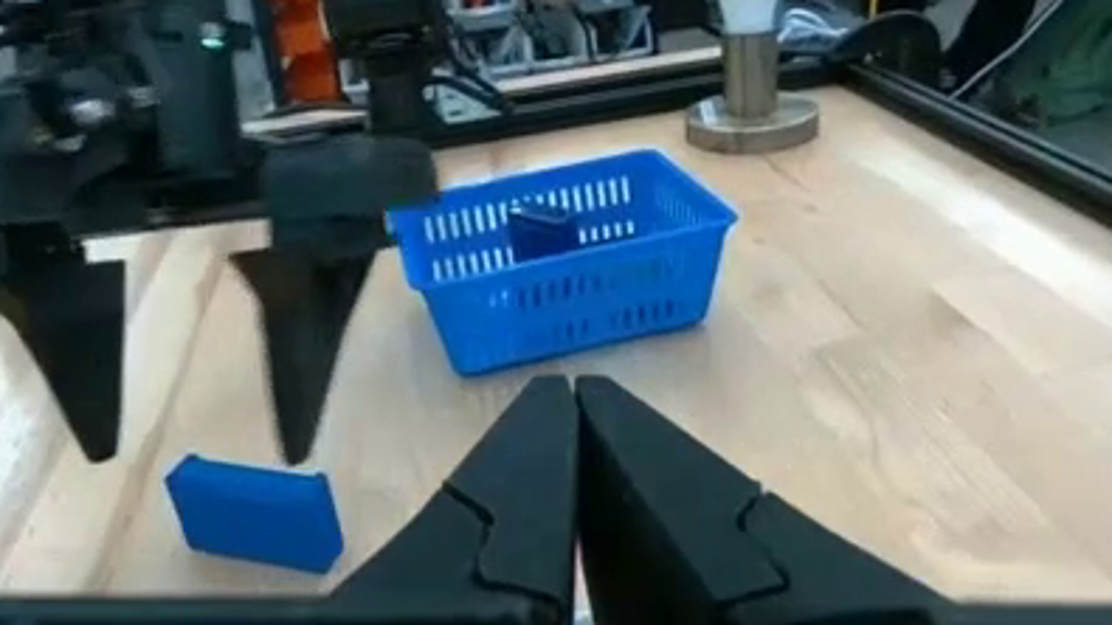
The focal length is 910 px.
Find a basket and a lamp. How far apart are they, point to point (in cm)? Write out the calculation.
Basket: at (522, 311), depth: about 42.2 cm
Lamp: at (747, 119), depth: about 66.5 cm
Difference across the image: about 21.7 cm
Depth difference = 66.5 - 42.2 = 24.3 cm
Distance = sqrt(difference across the image^2 + depth difference^2) = sqrt(21.7^2 + 24.3^2) = 32.6 cm
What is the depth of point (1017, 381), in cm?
37.4
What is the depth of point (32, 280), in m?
0.307
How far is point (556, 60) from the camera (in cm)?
241.8
